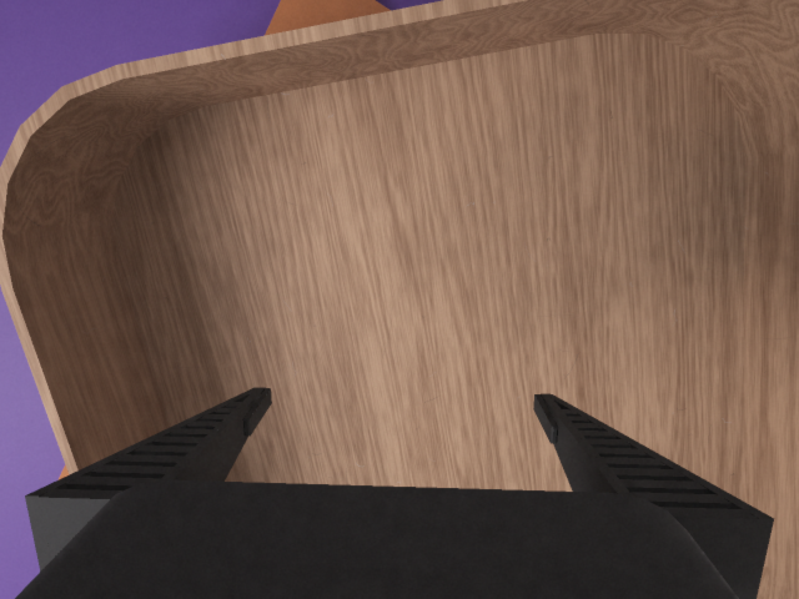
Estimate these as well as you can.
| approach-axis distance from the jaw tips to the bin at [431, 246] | 6.5 centimetres |
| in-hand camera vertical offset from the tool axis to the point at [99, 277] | 3.2 centimetres up |
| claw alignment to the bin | 1.1 centimetres to the right, 4.4 centimetres up |
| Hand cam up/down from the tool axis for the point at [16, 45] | Up |
